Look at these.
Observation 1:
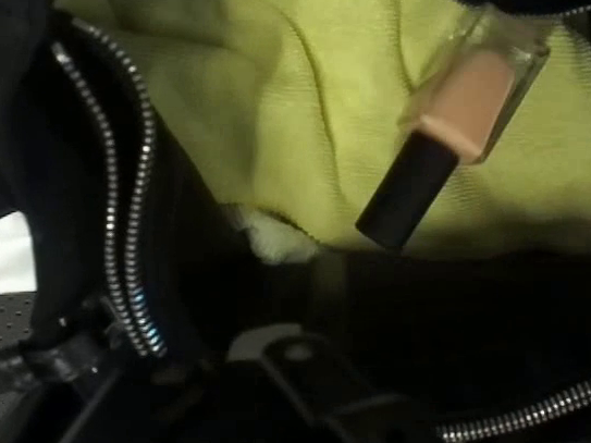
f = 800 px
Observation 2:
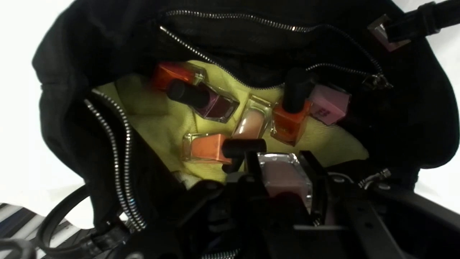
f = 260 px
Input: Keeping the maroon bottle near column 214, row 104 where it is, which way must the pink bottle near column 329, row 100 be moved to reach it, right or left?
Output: left
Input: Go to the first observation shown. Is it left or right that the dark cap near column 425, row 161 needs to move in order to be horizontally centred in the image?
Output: left
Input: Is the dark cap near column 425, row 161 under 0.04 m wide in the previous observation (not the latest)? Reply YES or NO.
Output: YES
